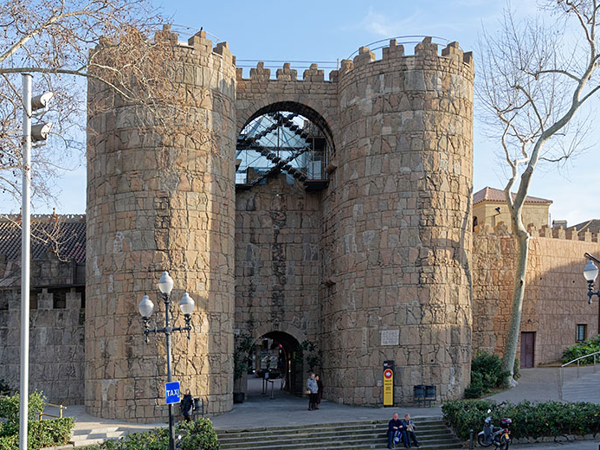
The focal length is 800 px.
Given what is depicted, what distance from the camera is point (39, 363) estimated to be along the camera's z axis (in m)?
28.1

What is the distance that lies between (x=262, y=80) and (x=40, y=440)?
14922mm

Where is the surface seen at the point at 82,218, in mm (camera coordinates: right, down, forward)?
(-9638, -288, 35215)

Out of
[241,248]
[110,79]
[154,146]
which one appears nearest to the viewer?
[110,79]

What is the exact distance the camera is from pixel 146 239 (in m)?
24.5

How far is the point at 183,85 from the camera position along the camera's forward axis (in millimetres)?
25073

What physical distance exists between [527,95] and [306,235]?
949 cm

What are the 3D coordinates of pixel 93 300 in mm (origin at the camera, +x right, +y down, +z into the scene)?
(-6586, 2411, 25277)

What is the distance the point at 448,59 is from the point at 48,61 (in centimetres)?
1593

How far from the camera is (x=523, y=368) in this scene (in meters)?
32.2

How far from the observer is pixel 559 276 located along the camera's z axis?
33.0m

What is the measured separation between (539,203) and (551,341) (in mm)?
11113

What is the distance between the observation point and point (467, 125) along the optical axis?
88.8ft

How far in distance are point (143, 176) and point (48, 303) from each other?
7091 millimetres

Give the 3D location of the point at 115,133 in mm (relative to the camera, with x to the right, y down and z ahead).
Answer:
(-5823, -2884, 25082)

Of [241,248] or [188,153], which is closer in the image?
[188,153]

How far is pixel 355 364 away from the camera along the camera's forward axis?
26255 millimetres

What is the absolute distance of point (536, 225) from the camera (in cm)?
4122

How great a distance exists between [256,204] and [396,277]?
7007 millimetres

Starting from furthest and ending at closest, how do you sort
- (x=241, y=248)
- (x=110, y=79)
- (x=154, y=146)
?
(x=241, y=248), (x=154, y=146), (x=110, y=79)

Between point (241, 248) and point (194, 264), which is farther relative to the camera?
point (241, 248)

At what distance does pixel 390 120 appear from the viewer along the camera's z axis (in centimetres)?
2642

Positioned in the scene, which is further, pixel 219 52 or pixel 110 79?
pixel 219 52
